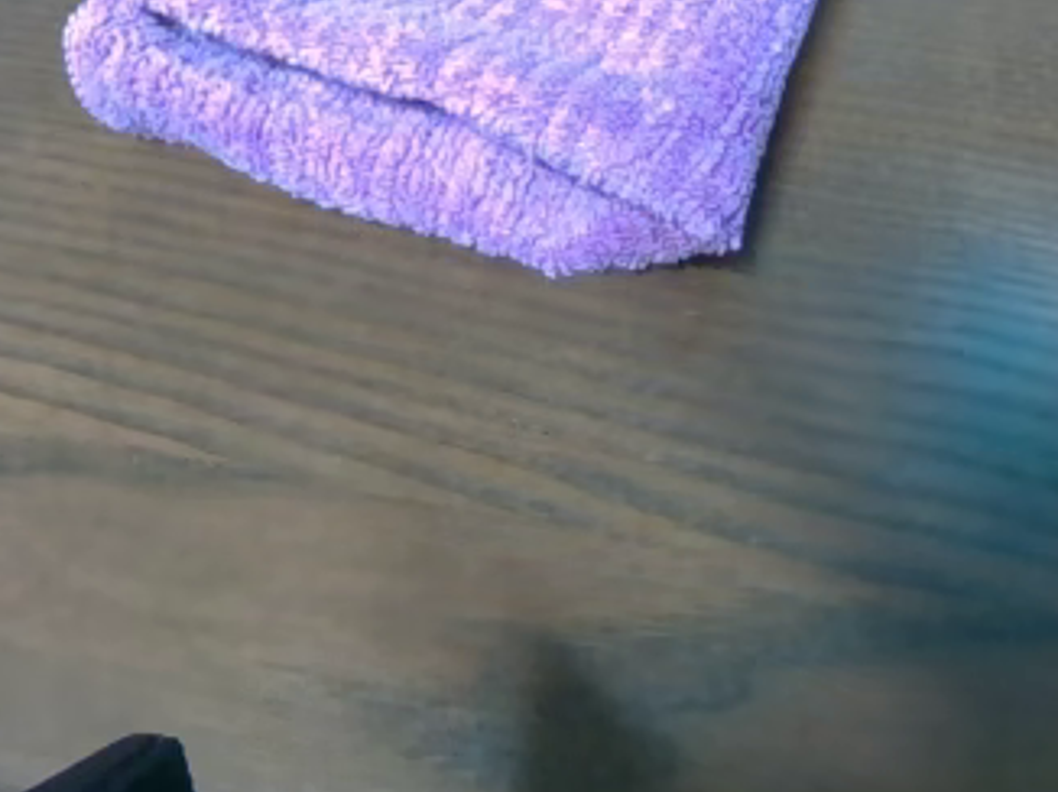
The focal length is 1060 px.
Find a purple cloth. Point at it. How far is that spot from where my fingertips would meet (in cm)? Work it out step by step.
Where the fingertips would meet: at (649, 780), depth ≈ 9.5 cm
Purple cloth: at (462, 17), depth ≈ 21.3 cm
Ahead = object depth - fingertip depth = 21.3 - 9.5 = 11.8 cm
Right of the fingertips ≈ -3.9 cm
Down from the fingertips ≈ -11.3 cm
Straight-line distance = sqrt(ahead^2 + right^2 + down^2) = sqrt(11.8^2 + (-3.9)^2 + (-11.3)^2) = 16.8 cm
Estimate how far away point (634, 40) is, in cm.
20.8
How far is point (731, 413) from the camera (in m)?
0.200
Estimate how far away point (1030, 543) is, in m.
0.185
